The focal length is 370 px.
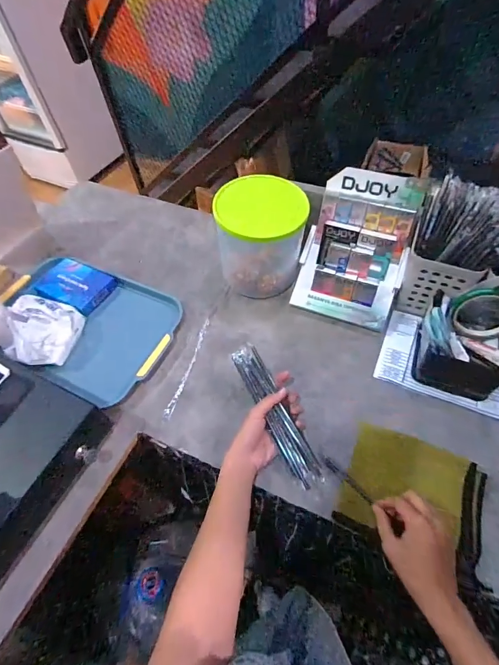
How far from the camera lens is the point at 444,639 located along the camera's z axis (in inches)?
14.86

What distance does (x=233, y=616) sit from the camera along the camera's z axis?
0.38m

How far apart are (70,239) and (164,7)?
1.04 m

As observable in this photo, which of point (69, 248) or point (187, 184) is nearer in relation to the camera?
point (69, 248)

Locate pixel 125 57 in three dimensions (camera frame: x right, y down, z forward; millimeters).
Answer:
(-527, -1165, 1530)

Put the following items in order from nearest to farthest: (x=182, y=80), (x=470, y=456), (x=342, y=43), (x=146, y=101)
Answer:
1. (x=470, y=456)
2. (x=342, y=43)
3. (x=182, y=80)
4. (x=146, y=101)

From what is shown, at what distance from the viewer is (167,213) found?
0.88 metres

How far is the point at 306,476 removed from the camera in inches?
20.39

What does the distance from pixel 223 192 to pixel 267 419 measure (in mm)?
369

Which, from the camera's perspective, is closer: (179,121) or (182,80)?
(182,80)

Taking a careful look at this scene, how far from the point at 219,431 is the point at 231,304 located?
240 mm

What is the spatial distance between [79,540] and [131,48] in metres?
1.77

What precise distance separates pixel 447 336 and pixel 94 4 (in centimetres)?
172.6

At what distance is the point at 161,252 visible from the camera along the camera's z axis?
813 mm

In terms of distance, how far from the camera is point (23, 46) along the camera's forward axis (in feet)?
6.54

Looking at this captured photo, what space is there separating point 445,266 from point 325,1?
0.99 meters

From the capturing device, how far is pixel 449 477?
1.690ft

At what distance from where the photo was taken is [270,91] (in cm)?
137.4

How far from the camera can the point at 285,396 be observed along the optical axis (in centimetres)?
53.4

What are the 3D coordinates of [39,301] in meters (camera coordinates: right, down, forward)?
(-0.381, -0.056, 0.670)

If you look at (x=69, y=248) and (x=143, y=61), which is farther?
(x=143, y=61)

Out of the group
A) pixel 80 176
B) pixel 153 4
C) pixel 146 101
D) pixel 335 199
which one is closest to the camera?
pixel 335 199

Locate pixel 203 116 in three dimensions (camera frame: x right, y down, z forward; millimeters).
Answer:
(-208, -970, 1623)
